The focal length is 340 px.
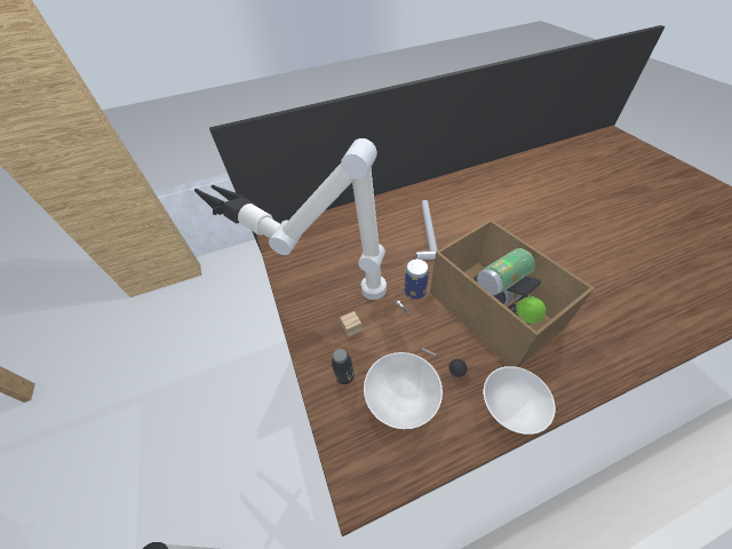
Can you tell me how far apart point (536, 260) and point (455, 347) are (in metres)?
0.298

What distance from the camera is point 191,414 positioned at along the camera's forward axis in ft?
5.318

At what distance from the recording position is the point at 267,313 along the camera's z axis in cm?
197.5

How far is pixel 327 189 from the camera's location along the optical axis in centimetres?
70.3

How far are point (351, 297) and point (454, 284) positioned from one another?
0.986 ft

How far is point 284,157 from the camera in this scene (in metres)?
1.054

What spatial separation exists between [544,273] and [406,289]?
354 mm

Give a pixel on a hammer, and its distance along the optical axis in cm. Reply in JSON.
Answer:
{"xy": [429, 235], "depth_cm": 111.0}

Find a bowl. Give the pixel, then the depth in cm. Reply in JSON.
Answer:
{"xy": [403, 390], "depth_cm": 80.3}

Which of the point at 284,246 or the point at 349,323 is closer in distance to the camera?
the point at 284,246

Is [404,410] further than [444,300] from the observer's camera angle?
No

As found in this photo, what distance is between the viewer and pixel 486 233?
3.128ft

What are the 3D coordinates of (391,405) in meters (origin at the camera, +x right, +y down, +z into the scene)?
(0.059, 0.301, 0.782)

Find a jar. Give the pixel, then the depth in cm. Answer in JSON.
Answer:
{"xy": [507, 271], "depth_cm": 78.7}

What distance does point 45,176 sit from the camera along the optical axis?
1492mm

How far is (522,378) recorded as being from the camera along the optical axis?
787 millimetres

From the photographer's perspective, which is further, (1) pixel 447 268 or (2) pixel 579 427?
(2) pixel 579 427

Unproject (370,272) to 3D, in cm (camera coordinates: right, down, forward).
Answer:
(1.1, -0.5, 89.7)

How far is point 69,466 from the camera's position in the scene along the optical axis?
150.4cm

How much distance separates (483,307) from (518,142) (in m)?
0.921
